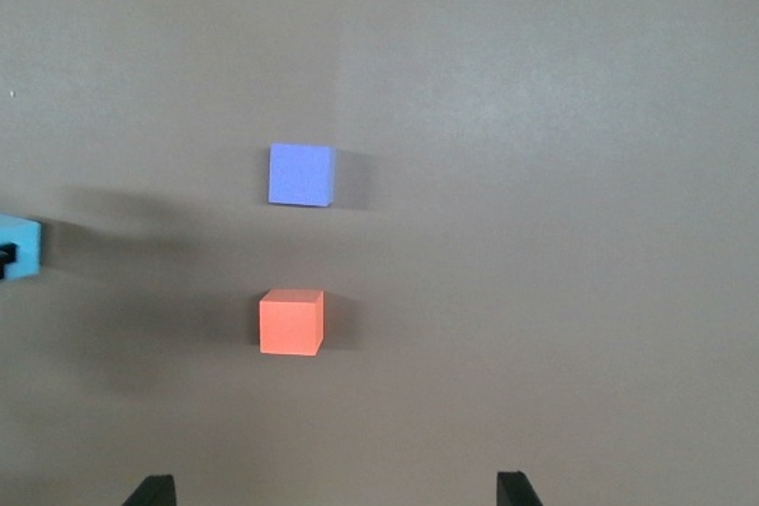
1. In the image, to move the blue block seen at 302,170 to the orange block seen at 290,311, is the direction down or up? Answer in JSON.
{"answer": "down"}
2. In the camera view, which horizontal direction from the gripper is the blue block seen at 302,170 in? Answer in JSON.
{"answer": "left"}
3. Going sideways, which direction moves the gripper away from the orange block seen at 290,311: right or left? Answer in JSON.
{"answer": "right"}
